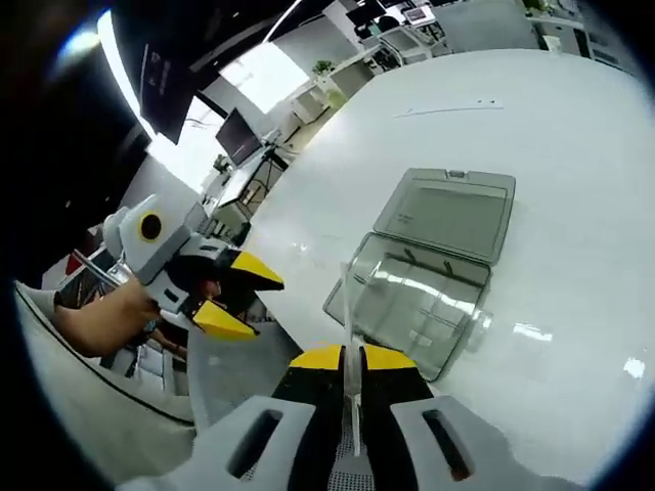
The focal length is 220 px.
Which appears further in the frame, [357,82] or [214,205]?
[357,82]

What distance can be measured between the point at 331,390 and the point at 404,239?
0.675 ft

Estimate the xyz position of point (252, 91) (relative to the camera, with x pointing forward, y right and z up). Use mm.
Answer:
(3234, -1885, 3212)

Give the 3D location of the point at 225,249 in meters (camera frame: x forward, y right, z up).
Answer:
(0.178, -0.110, 0.000)

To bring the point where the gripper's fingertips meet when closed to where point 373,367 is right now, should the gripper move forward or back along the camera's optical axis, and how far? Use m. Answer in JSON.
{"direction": "back", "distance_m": 0.045}

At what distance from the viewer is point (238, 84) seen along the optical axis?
117.94 inches

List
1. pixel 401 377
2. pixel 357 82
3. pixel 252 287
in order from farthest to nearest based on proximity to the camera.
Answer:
pixel 357 82 > pixel 252 287 > pixel 401 377

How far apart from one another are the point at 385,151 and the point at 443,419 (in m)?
0.483

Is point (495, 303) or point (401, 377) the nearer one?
point (401, 377)

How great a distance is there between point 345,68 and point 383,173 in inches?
153.86

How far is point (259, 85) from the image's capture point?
3252mm

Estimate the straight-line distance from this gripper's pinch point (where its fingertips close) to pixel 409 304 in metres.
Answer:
0.132

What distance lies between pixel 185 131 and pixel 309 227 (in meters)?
3.916

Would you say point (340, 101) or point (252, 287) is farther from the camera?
point (340, 101)

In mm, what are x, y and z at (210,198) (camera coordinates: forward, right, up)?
(2323, -1719, 637)

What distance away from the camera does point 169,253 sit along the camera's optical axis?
0.160 metres

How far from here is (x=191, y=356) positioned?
0.222m

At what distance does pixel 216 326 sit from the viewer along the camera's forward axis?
0.120 m

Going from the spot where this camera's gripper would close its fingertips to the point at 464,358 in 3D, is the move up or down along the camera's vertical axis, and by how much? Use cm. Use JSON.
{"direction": "down", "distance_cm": 5.5}

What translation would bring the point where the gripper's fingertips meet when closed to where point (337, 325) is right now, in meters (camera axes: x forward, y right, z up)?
(0.162, -0.022, -0.053)

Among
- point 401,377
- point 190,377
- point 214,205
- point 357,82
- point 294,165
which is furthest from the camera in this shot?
point 357,82

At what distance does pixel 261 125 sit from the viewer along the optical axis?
11.976 ft

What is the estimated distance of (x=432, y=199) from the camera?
0.271 metres

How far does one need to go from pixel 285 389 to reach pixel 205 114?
14.099ft

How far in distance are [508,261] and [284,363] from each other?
0.344 metres

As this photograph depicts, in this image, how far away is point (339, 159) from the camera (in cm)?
55.9

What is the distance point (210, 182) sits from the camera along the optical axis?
2160 millimetres
